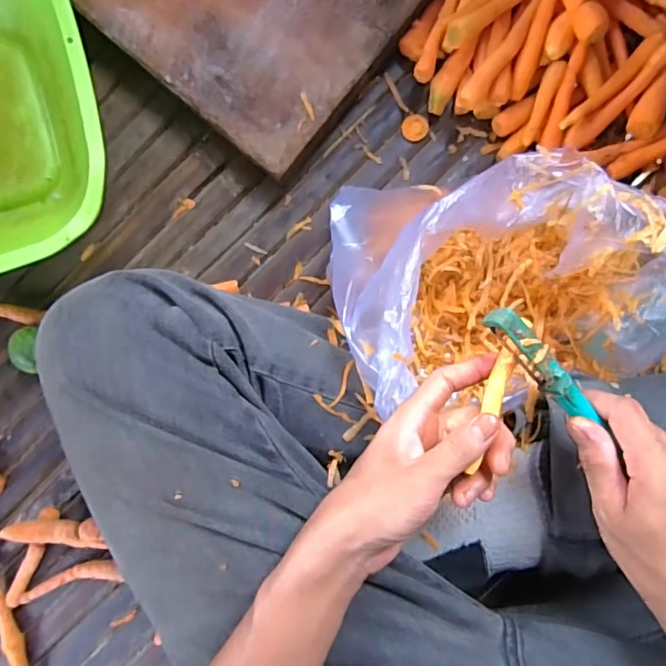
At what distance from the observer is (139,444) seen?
0.33 m

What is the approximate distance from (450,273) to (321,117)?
0.539ft

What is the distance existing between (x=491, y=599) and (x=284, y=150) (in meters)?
0.43

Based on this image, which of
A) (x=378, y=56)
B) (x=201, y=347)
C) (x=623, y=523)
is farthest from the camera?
(x=378, y=56)

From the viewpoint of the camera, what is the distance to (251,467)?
1.097ft

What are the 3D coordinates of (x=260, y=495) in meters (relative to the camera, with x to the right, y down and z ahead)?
(-0.046, 0.105, 0.335)

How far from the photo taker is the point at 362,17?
1.479 ft

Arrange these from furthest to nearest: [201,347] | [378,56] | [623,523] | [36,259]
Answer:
[378,56] → [36,259] → [201,347] → [623,523]

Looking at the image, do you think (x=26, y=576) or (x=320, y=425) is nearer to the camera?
(x=320, y=425)

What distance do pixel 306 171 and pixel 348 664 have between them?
389mm

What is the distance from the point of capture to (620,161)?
17.69 inches

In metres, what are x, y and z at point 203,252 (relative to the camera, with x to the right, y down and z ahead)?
(-0.114, -0.070, 0.490)

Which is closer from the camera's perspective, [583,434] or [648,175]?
[583,434]

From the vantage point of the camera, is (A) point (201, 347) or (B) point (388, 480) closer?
(B) point (388, 480)

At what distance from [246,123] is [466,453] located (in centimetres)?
31.7

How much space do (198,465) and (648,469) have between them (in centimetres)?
26.0

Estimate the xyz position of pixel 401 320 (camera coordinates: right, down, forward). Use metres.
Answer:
(0.041, -0.007, 0.315)

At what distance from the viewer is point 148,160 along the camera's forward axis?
49.5 centimetres

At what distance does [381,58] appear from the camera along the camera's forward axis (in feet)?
1.52

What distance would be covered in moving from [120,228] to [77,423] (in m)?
0.22

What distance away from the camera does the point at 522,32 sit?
43.8 cm

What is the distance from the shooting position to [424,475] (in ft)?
0.92

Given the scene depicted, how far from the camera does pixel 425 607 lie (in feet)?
1.08
